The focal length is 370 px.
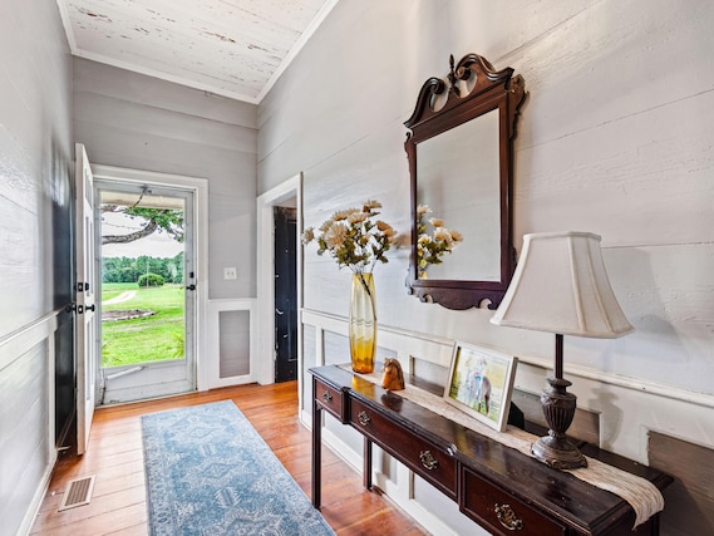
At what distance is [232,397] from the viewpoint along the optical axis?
336 cm

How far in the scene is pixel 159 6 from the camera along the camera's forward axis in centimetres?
243

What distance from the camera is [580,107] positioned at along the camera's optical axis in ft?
3.71

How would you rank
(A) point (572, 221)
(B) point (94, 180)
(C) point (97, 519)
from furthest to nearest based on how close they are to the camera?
1. (B) point (94, 180)
2. (C) point (97, 519)
3. (A) point (572, 221)

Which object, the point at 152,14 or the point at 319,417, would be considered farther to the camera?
the point at 152,14

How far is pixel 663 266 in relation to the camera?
3.17 ft

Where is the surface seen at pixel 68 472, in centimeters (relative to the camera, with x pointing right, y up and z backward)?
(-175, -124, -214)

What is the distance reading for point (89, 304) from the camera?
2539 millimetres

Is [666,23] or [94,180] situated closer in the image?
[666,23]

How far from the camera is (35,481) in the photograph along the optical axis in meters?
1.80

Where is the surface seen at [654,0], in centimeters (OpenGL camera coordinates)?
(78, 70, -99)

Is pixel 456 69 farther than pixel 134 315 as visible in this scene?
No

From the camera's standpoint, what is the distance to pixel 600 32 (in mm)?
1092

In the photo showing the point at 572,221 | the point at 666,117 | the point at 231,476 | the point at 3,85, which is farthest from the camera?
the point at 231,476

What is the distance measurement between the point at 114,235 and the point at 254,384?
1.94 m

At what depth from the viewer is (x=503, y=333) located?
52.9 inches

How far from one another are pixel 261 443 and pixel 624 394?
2196mm

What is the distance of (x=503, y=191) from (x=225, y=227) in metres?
2.97

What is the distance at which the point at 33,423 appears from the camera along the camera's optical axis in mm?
1753

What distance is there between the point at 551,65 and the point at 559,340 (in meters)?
0.88

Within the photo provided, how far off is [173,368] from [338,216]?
8.74ft

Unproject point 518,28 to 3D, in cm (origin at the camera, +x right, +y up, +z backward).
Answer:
(57, 85, -131)

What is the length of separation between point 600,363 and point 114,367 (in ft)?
12.0
